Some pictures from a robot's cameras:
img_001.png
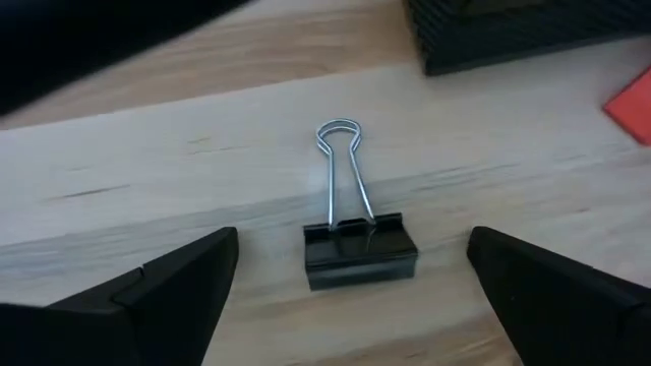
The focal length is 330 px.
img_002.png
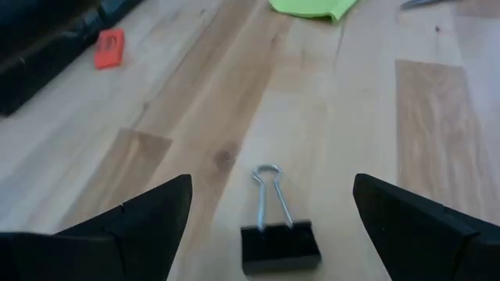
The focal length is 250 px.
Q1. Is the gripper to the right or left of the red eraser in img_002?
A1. right

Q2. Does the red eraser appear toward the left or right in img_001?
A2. right

